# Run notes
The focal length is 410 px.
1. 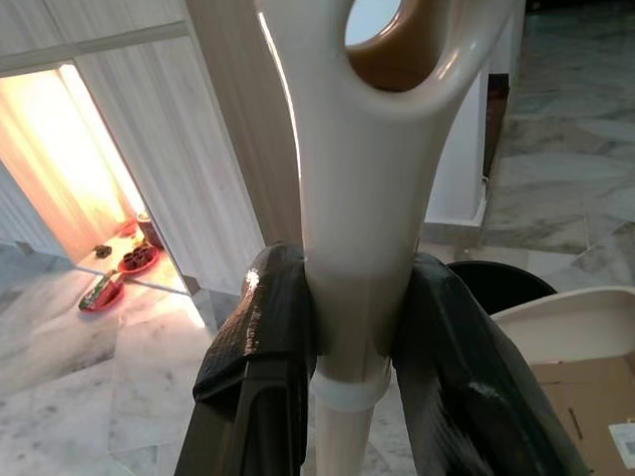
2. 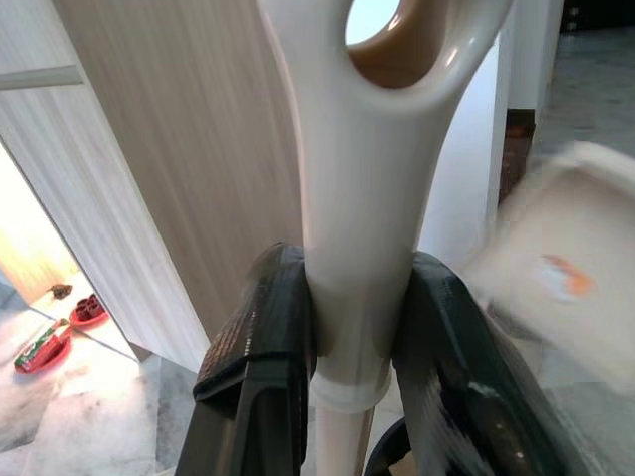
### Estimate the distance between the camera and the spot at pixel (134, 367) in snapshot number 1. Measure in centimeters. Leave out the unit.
117.1

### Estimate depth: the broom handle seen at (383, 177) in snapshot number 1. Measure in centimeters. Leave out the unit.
6.2

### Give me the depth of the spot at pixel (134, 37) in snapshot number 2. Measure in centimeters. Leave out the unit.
60.5

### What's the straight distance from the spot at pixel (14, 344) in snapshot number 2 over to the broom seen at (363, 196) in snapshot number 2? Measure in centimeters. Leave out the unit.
169.0

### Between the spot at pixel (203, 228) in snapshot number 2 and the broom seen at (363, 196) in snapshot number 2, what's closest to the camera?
broom seen at (363, 196) in snapshot number 2

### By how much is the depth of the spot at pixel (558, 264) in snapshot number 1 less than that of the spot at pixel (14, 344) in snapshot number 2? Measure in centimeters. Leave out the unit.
20.3

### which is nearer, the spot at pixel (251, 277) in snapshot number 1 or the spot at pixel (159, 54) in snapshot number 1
spot at pixel (251, 277) in snapshot number 1

